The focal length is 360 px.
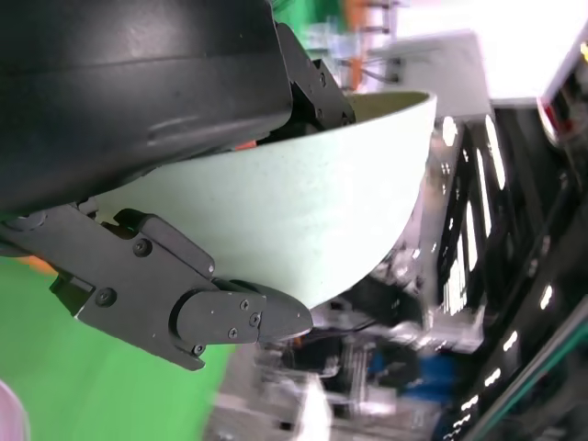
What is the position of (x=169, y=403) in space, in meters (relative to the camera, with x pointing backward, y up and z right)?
(-0.520, -0.265, -0.190)

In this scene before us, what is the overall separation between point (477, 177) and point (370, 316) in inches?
140.74

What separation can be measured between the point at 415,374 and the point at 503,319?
94.61 inches

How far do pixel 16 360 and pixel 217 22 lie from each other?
0.361m

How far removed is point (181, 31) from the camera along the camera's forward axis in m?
0.073

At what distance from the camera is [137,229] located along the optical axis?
0.276 ft

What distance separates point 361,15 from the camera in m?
0.944

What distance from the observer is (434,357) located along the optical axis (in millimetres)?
5094

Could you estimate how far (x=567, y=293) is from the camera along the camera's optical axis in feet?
12.360

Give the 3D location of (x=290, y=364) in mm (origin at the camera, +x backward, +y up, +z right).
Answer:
(-3405, -1351, -92)

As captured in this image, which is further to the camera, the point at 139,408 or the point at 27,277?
the point at 139,408

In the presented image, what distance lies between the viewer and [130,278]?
0.083 meters

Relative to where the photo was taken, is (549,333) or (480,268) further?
(480,268)

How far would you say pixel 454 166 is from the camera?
494.9 centimetres

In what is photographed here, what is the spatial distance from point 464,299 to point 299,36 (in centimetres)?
483.7

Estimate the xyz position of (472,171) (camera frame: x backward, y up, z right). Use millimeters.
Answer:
(-4886, 677, 2339)

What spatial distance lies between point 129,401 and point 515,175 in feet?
16.726

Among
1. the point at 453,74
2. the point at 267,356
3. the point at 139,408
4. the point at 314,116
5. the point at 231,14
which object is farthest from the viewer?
the point at 267,356

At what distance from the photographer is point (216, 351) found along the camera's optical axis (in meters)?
0.648

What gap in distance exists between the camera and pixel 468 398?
4916 mm

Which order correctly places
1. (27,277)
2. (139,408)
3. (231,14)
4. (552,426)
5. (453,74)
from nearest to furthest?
(231,14) → (27,277) → (139,408) → (453,74) → (552,426)

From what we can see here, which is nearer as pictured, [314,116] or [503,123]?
[314,116]

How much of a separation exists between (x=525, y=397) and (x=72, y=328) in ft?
17.516
